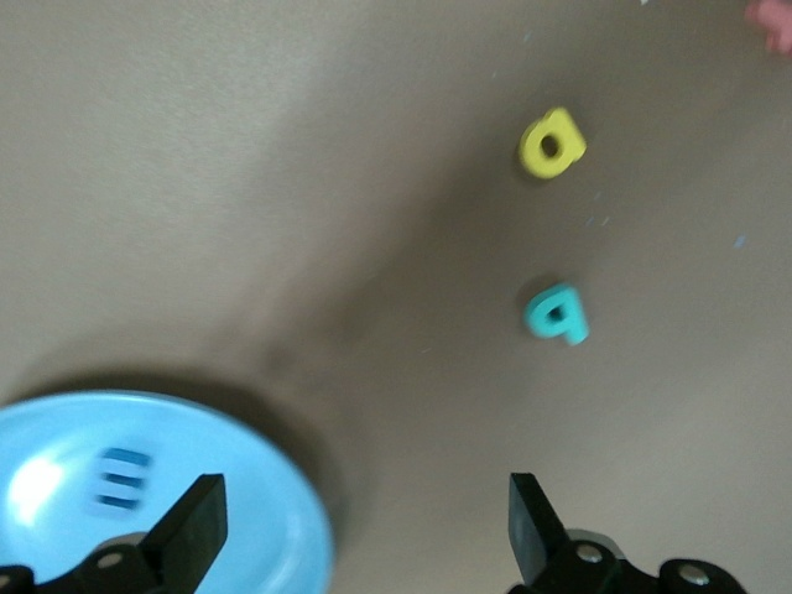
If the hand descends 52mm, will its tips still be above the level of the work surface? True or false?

True

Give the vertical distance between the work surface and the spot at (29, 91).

0mm

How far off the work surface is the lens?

219mm

